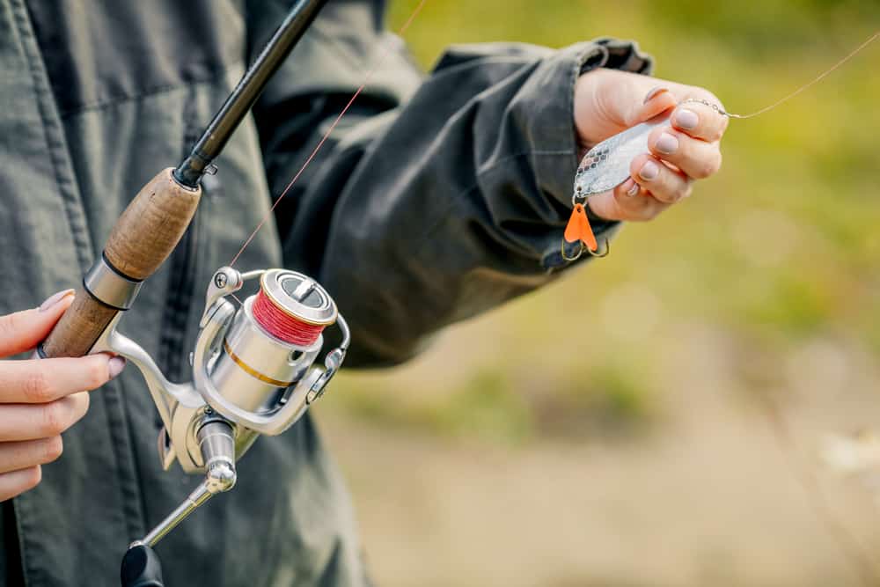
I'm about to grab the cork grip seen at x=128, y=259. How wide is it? Approximately 2.5 cm
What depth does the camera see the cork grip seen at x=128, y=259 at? Approximately 66.9 cm
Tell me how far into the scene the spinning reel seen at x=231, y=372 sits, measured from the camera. Approximately 68.8 cm
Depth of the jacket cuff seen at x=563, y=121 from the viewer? Approximately 73.5 cm
